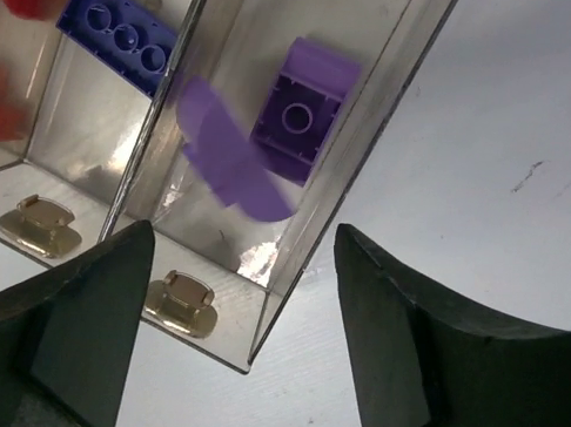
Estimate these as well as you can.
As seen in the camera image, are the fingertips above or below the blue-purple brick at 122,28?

below

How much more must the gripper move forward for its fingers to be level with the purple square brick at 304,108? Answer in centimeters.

6.6 cm

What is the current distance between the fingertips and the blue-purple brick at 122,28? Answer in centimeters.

12.6 cm

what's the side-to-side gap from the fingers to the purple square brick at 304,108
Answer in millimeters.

24 mm right

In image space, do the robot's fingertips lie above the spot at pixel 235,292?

yes

